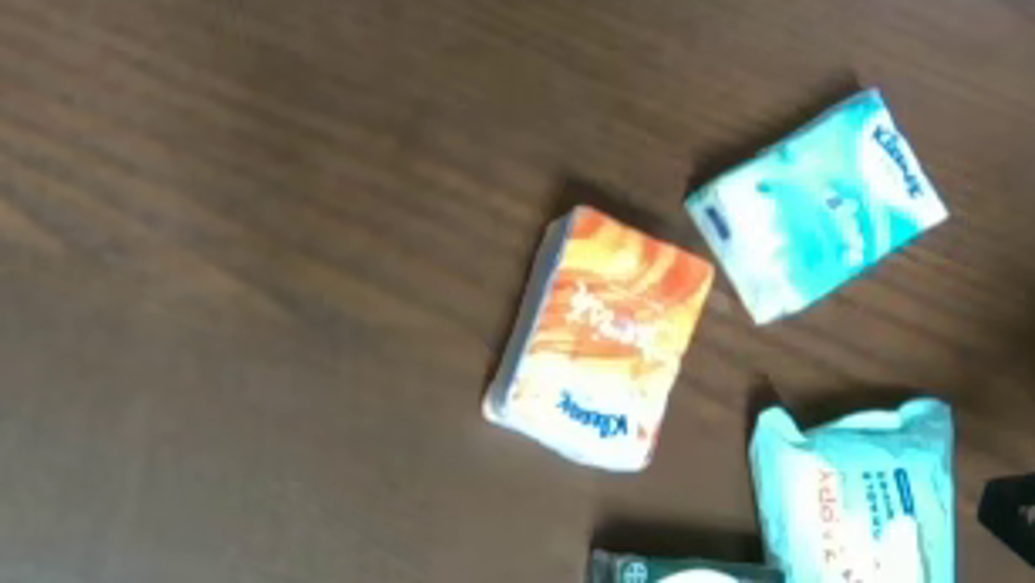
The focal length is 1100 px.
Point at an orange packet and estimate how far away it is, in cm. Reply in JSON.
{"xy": [615, 294], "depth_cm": 35.1}
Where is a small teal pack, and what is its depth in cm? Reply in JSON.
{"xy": [824, 203], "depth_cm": 36.8}
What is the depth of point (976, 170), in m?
0.416
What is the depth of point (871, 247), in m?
0.370
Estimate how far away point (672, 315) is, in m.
0.358
